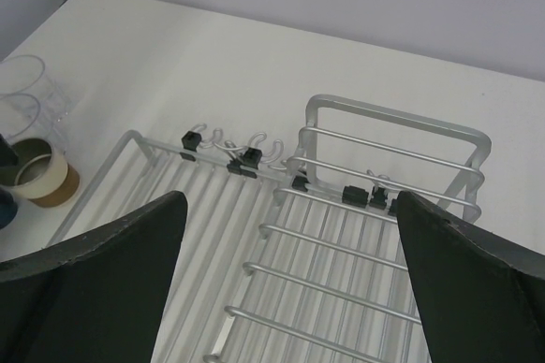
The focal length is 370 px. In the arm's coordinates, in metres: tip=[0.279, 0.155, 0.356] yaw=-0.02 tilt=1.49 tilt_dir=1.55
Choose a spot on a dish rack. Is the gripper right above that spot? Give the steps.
Dish rack: at (290, 278)
Where the gripper would land: (302, 329)
Error right in the image ≈ -0.014 m
Error up in the image ≈ 0.057 m
Image right, in the arm's axes = (cos(yaw), sin(yaw)) = (cos(-0.02), sin(-0.02)) = (1.000, -0.020)
Image up, in the arm's axes = (-sin(yaw), cos(yaw)) = (0.020, 1.000)
Move = error right * image right + error up * image up = -0.014 * (1.000, -0.020) + 0.057 * (0.020, 1.000) = (-0.013, 0.057) m
New position = tip + move = (0.279, 0.155) + (-0.013, 0.057) = (0.266, 0.212) m
Distance to move = sqrt((-0.013)^2 + 0.057^2) = 0.058 m
Lined up (within 0.02 m)? 0.058 >= 0.02, so no
